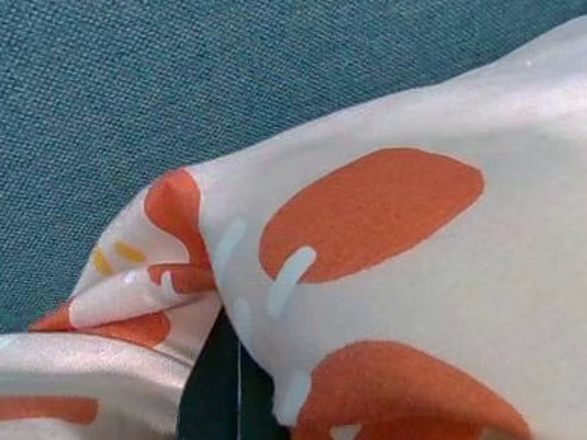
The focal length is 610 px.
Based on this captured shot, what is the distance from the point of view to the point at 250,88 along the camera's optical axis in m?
0.15

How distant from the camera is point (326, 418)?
6.2 centimetres

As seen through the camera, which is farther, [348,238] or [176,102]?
[176,102]

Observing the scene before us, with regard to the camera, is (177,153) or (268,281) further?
(177,153)

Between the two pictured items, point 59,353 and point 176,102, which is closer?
point 59,353

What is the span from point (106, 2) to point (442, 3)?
86mm

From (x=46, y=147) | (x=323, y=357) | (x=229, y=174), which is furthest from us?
(x=46, y=147)

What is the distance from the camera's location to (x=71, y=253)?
0.510ft

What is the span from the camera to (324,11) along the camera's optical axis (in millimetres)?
148

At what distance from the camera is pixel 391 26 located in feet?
0.52

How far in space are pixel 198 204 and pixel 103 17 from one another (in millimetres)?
63

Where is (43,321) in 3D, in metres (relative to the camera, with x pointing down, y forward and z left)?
(0.018, 0.107, 0.045)

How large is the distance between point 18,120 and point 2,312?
0.179 ft

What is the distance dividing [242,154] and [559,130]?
4.7 centimetres

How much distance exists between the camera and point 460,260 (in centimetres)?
6.1

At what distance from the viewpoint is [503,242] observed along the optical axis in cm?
6.3

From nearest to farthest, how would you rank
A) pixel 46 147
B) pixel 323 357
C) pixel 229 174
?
pixel 323 357
pixel 229 174
pixel 46 147

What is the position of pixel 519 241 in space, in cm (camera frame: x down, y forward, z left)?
(0.2, 6.3, -2.2)

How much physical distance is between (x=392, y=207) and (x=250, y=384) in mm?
26

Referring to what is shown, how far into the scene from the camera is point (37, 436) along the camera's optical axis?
7.4cm

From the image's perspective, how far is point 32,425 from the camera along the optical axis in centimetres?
7.5

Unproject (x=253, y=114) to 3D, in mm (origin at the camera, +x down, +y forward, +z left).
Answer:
(-27, 154, 10)

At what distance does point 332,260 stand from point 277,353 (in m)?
0.01
